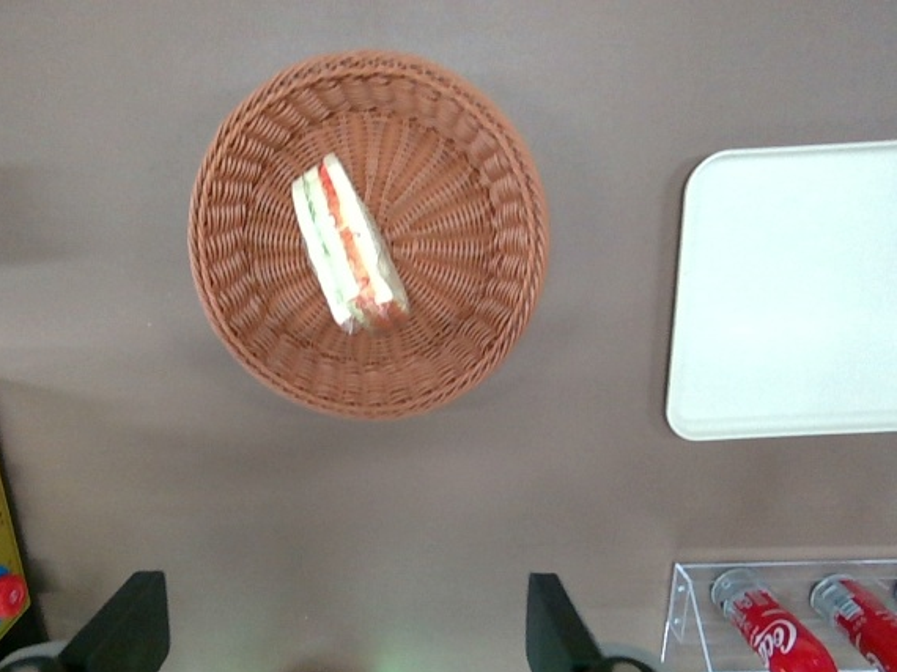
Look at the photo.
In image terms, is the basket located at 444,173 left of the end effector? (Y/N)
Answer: N
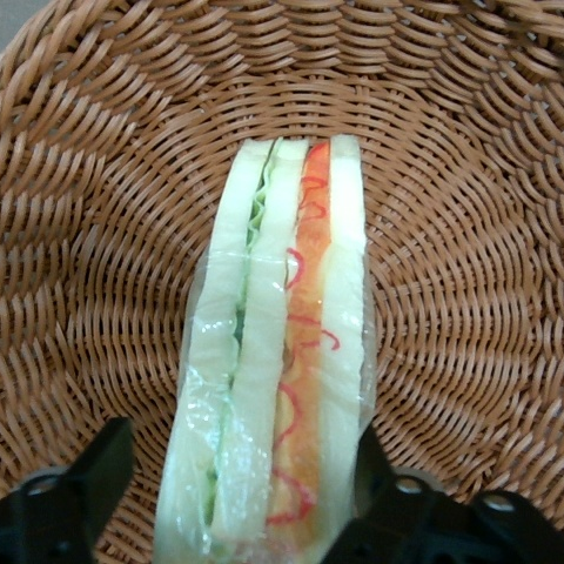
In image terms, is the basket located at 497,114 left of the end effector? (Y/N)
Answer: N
